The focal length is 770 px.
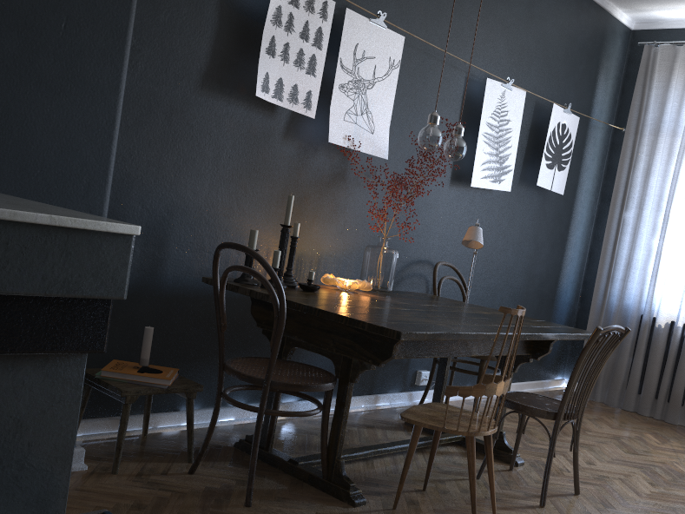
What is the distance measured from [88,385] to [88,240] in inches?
60.4

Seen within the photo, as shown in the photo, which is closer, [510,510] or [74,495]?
[74,495]

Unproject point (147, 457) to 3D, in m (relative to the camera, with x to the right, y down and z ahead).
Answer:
(-0.78, 0.80, 3.07)

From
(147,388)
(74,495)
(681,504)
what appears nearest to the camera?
(74,495)

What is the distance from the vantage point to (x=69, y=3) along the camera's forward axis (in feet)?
8.53

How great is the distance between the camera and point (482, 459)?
3.79 metres

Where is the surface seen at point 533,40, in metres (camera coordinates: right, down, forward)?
(1.27, -1.44, 5.16)

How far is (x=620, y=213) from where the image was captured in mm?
5911

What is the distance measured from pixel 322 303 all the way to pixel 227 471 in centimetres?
77

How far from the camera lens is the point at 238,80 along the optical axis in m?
3.49

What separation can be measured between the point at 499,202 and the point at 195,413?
261 centimetres

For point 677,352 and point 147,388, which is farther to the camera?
point 677,352

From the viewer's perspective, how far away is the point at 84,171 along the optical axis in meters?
2.72

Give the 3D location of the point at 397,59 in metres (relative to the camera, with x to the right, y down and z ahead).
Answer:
(0.29, -1.03, 4.08)

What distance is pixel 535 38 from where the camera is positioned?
17.0ft

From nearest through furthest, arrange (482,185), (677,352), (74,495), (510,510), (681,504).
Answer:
(74,495), (510,510), (681,504), (482,185), (677,352)

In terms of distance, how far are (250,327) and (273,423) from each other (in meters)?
0.68

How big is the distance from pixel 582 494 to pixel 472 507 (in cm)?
94

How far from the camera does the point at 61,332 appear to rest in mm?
1699

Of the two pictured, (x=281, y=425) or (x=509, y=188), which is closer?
(x=281, y=425)

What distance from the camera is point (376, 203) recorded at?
169 inches

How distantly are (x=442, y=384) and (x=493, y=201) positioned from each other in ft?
5.00

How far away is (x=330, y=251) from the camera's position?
4.08 metres
